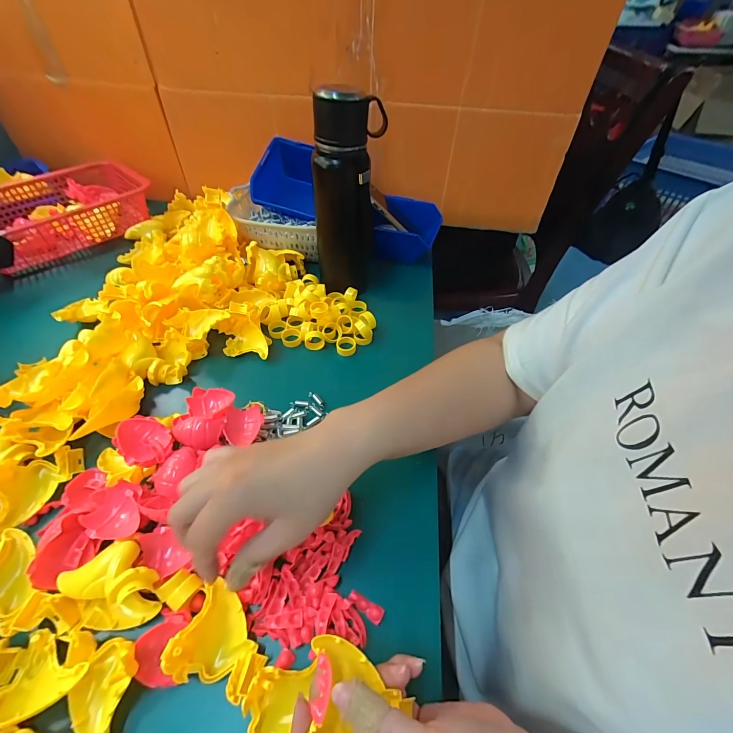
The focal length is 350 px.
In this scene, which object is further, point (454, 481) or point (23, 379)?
point (454, 481)

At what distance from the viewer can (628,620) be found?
0.190 meters

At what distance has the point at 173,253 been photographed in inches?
19.52

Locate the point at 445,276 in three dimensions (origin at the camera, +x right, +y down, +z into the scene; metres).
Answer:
(0.234, -0.267, 1.031)

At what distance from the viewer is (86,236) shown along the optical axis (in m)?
0.563

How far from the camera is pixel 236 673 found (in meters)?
0.245

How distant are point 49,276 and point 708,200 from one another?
30.77 inches

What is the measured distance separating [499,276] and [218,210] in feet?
2.776

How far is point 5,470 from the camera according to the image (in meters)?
0.312

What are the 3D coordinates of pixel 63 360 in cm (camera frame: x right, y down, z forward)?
(-31.2, -0.6, 35.8)

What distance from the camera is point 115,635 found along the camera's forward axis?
0.258 m

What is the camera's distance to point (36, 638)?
0.247 m

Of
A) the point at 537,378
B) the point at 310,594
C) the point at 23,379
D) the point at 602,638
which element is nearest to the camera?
the point at 602,638

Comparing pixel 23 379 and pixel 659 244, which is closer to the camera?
pixel 659 244

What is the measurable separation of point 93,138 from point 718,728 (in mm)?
993

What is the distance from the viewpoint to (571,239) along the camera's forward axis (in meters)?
0.904

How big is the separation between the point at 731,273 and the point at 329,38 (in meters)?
0.588

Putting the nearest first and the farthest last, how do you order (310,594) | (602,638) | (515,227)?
(602,638) → (310,594) → (515,227)

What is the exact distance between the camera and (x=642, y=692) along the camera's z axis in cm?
18.0

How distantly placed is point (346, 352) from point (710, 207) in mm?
343

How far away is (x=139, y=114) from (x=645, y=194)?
3.596 feet

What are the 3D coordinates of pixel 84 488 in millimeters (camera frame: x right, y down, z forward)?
(-259, 113, 320)

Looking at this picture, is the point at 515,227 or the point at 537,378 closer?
the point at 537,378
